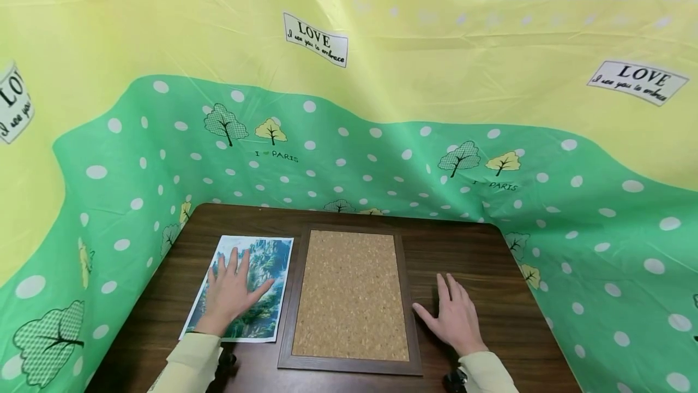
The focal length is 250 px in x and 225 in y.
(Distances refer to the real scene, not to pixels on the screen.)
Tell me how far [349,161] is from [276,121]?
0.205 meters

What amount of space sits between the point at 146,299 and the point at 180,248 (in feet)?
0.501

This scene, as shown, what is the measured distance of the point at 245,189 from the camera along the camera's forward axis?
0.788 meters

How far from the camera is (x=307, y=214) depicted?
826mm

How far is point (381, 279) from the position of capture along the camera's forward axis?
2.198 ft

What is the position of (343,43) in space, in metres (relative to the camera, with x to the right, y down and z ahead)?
(0.005, -0.258, 0.385)

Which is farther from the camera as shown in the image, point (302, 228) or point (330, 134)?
point (302, 228)

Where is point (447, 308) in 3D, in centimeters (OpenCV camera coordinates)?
(23.0, 26.5, 54.5)

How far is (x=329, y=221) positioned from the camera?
0.813 metres

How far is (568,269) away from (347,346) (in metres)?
0.529

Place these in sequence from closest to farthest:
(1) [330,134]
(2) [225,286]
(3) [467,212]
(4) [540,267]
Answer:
(2) [225,286]
(1) [330,134]
(4) [540,267]
(3) [467,212]

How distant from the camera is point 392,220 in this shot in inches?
33.05

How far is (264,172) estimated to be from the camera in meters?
0.716

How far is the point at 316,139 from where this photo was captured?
607 millimetres

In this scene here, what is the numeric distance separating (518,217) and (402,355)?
52.1 cm

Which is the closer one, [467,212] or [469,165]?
[469,165]

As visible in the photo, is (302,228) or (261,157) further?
(302,228)

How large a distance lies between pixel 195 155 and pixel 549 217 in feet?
3.081

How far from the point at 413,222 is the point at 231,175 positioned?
58.8cm

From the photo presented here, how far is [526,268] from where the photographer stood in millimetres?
708

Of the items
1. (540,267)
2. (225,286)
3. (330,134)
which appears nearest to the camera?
(225,286)

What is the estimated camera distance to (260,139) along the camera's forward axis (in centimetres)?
62.2

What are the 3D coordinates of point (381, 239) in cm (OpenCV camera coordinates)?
(12.5, 13.9, 76.3)
